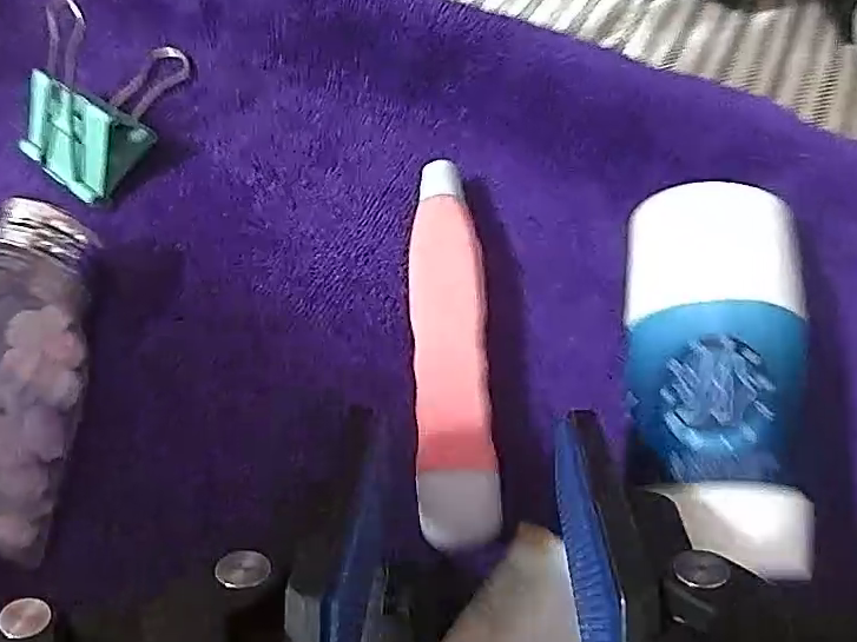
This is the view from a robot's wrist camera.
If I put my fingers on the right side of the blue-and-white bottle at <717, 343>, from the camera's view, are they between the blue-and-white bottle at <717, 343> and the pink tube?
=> No.
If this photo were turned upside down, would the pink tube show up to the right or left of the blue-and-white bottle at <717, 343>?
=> Right.
